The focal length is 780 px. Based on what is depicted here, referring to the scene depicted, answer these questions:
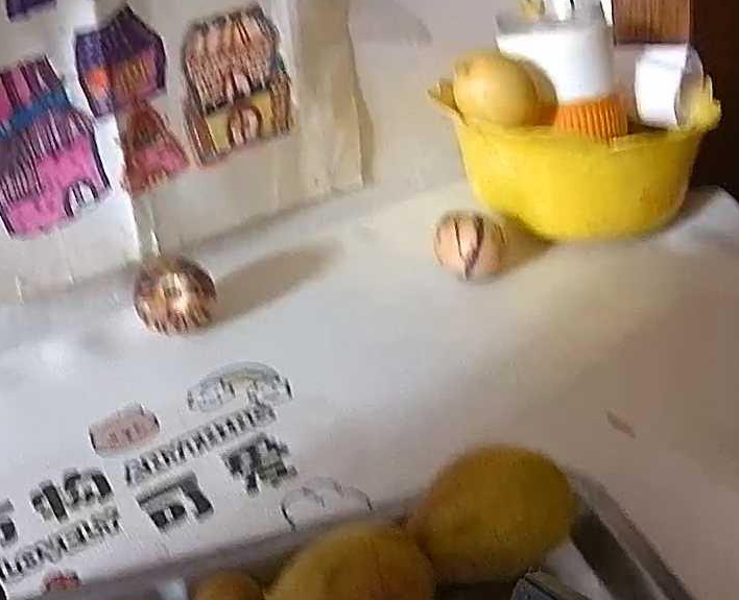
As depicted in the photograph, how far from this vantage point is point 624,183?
1.626 feet

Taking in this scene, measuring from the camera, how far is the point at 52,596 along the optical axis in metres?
0.30

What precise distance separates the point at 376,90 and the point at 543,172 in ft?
0.53

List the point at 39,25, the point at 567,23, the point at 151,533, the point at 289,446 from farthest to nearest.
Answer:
1. the point at 567,23
2. the point at 39,25
3. the point at 289,446
4. the point at 151,533

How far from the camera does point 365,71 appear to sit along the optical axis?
1.916 ft

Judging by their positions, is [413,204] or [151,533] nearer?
[151,533]

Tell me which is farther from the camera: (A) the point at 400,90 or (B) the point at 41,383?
(A) the point at 400,90

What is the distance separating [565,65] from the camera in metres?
0.50

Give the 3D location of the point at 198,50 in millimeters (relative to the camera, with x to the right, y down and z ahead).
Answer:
(-109, -169, 496)

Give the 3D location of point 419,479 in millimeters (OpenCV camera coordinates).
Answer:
(25, 85, 368)

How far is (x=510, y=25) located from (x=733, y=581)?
38.6cm

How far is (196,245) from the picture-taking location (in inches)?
21.80

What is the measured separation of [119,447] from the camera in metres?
0.40

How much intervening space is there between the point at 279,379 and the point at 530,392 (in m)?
0.14

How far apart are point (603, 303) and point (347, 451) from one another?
20.5 cm

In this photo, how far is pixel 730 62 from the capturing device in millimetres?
606

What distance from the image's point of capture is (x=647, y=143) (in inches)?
18.71

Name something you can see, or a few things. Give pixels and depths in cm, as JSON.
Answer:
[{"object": "mango", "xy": [344, 596], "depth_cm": 25.4}, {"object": "tray", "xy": [615, 538], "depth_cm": 30.6}, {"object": "yellow bowl", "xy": [582, 175], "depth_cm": 49.4}]
